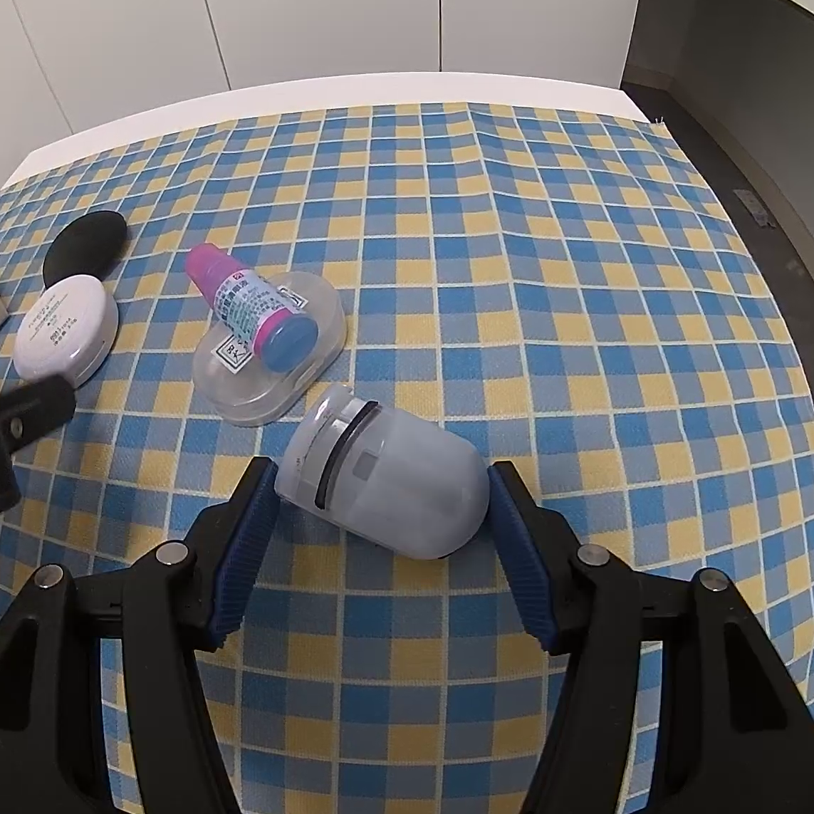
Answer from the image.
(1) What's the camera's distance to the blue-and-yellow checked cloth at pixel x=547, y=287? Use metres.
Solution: 0.17
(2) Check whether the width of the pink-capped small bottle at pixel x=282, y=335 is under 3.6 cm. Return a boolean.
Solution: true
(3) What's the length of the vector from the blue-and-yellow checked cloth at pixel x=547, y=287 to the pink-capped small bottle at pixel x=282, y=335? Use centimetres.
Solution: 11
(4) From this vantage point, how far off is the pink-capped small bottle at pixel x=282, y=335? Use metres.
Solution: 0.12
